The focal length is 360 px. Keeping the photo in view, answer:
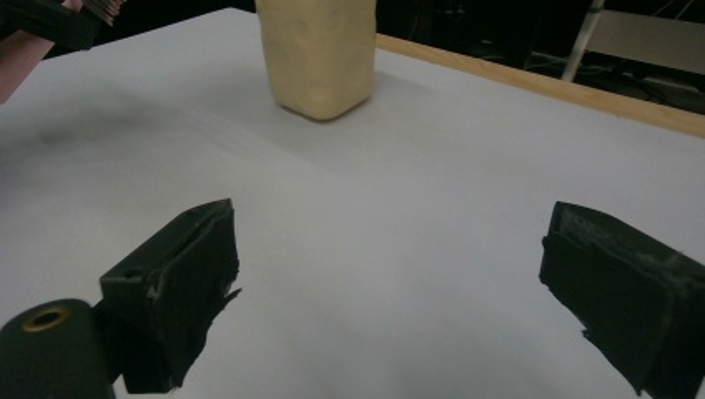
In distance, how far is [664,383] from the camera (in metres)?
0.063

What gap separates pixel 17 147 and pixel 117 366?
0.368 m

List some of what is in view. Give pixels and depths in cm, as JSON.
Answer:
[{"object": "cream container", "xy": [321, 54], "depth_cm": 28.7}]

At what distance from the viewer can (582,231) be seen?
0.078 meters

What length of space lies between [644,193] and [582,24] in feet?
4.721

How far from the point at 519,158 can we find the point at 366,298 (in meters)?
0.178

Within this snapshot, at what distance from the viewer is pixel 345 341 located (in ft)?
0.600

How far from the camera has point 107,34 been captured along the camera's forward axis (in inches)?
42.62

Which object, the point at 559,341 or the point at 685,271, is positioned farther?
the point at 559,341

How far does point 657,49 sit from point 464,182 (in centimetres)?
149.0

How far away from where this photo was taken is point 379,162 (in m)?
0.292

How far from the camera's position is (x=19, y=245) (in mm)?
234

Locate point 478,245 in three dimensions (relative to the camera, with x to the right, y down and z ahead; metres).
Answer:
(0.079, 0.029, 0.226)

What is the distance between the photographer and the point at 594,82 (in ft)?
5.464

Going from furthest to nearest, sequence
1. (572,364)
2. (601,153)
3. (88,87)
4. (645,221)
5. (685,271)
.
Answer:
(88,87) → (601,153) → (645,221) → (572,364) → (685,271)

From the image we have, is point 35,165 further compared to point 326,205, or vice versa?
point 35,165

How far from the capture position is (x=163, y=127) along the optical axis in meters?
0.338

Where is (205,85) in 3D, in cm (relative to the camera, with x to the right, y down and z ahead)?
(-16.3, -12.6, 40.1)
